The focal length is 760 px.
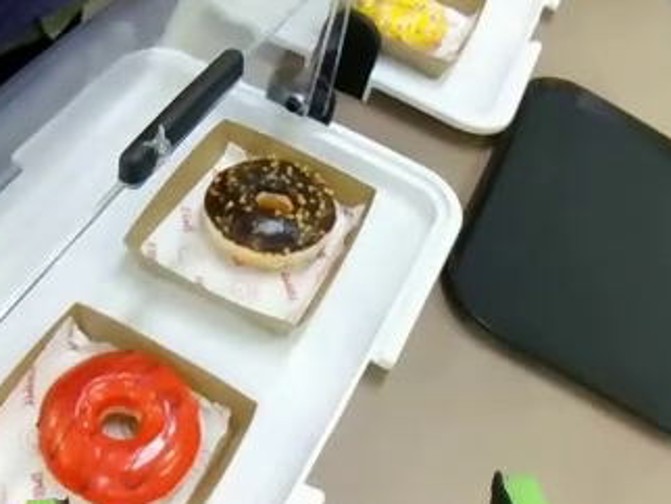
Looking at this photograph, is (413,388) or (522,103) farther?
(522,103)

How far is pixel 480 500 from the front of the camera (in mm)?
455

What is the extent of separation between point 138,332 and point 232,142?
0.19 meters

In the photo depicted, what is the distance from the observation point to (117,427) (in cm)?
39.8

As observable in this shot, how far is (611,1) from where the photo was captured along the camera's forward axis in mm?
921

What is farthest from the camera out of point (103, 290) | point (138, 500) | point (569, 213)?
point (569, 213)

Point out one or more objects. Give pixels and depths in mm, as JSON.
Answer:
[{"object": "black tray", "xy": [599, 250], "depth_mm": 621}, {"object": "red donut", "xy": [115, 427], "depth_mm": 398}]

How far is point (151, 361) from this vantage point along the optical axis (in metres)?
0.42

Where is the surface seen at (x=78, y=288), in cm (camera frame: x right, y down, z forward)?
(-17.0, 2.4, 48.1)

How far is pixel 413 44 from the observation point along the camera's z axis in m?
0.69

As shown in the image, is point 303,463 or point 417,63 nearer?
point 303,463

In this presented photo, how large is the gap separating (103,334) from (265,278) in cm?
12.1

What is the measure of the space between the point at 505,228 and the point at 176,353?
301 mm

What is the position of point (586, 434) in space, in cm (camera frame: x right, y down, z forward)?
(18.0, 12.6, 50.5)

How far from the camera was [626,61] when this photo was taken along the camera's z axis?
32.70 inches

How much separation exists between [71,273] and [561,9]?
669mm

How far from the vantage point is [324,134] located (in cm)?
58.7

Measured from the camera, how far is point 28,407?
15.93 inches
